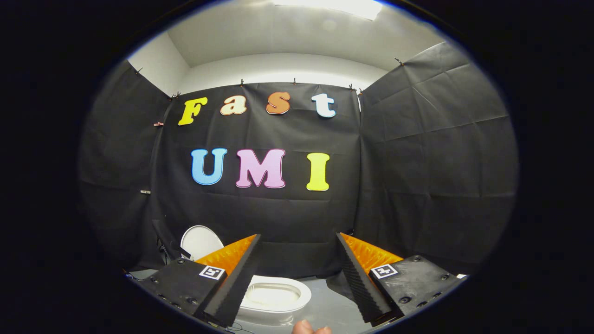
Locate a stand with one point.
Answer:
(163, 253)

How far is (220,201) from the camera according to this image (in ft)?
3.35

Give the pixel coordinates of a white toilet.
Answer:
(301,293)

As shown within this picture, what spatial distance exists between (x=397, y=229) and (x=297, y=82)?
1.61 m

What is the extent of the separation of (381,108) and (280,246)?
1462mm

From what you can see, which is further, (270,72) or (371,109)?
(270,72)

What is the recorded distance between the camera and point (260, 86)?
3.803 ft

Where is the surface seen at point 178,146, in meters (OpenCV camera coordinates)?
(-1.129, -0.242, 1.005)

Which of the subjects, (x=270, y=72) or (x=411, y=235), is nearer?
(x=411, y=235)

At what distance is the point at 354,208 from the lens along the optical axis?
1.10 metres

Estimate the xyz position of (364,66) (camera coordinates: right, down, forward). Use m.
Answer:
(1.040, -1.934, 1.676)

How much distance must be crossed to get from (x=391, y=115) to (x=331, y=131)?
51.0 centimetres

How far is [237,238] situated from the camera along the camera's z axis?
1.00m

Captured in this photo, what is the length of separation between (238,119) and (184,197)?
91.7 cm

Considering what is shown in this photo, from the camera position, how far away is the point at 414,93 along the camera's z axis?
633 mm

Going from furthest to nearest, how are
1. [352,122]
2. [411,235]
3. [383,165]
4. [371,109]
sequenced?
1. [352,122]
2. [371,109]
3. [383,165]
4. [411,235]

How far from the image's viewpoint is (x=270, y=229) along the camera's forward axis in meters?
1.03

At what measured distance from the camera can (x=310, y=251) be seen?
103.2cm

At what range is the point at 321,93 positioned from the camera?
119.3 cm
